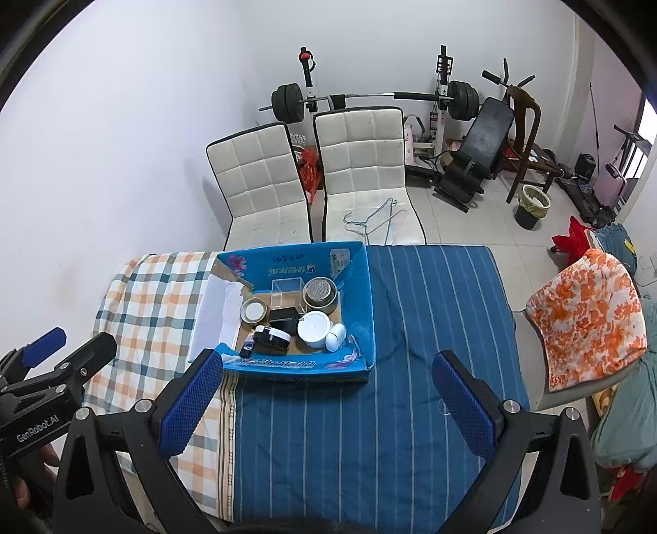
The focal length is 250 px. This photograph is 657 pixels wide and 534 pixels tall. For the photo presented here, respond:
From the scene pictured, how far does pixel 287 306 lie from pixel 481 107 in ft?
6.41

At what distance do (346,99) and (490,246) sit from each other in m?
1.57

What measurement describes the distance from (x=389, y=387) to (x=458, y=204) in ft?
5.37

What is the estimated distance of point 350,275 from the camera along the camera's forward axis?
537 millimetres

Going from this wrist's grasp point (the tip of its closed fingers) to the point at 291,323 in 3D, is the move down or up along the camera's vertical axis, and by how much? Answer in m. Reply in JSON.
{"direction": "down", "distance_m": 0.054}

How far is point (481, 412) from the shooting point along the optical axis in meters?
0.07

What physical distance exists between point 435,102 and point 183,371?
2.26m

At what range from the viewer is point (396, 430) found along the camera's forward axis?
1.308 feet

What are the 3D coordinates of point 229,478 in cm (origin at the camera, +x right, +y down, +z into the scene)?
(-19.8, 40.6, 36.7)

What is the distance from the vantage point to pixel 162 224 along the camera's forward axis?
91.4 cm

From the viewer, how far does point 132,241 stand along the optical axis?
0.74 metres

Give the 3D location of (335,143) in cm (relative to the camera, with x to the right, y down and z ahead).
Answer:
(3.9, -61.3, 100.9)

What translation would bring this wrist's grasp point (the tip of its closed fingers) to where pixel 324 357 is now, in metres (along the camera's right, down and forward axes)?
(-0.005, 0.114, 0.345)

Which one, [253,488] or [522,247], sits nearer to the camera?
[253,488]

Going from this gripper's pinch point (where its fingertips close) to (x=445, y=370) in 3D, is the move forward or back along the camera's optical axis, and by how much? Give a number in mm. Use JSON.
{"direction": "back", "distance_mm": 33}

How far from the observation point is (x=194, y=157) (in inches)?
42.90

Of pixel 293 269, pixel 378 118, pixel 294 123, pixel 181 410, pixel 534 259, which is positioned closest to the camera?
pixel 181 410

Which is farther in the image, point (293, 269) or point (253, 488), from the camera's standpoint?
point (293, 269)

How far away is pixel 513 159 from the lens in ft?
4.61

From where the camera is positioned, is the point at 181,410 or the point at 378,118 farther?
the point at 378,118

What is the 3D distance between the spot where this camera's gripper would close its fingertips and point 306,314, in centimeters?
38.6

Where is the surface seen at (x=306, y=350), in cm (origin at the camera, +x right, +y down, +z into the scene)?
(-4.3, 14.6, 50.8)

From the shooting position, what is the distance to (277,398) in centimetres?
45.7

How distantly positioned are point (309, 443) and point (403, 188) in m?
1.16

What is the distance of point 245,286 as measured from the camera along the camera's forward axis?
597mm

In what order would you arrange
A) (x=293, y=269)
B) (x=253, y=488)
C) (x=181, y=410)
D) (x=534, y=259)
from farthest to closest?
(x=534, y=259), (x=293, y=269), (x=253, y=488), (x=181, y=410)

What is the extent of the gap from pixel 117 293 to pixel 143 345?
0.798 ft
